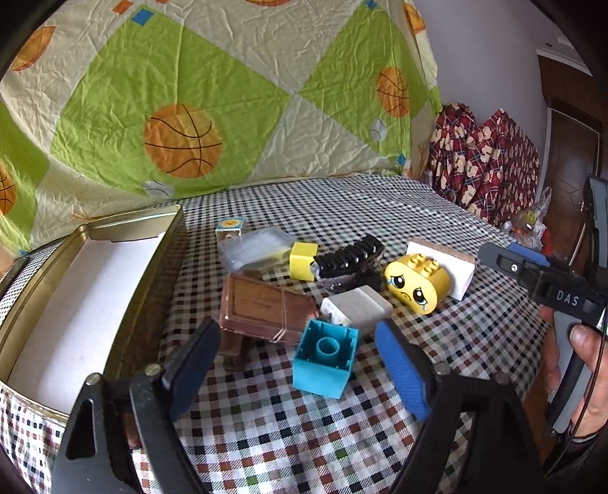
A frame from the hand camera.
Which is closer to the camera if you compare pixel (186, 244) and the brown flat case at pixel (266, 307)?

The brown flat case at pixel (266, 307)

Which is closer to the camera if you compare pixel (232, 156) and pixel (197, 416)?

Pixel (197, 416)

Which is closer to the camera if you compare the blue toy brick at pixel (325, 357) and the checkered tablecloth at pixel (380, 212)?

The blue toy brick

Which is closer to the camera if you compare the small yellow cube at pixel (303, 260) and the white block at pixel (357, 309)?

The white block

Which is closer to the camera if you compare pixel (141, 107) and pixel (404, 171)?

Pixel (141, 107)

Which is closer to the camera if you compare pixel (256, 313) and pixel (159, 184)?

Pixel (256, 313)

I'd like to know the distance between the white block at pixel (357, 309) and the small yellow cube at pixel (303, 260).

About 3.0 in

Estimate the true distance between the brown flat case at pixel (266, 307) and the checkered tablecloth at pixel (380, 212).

About 12.5 in

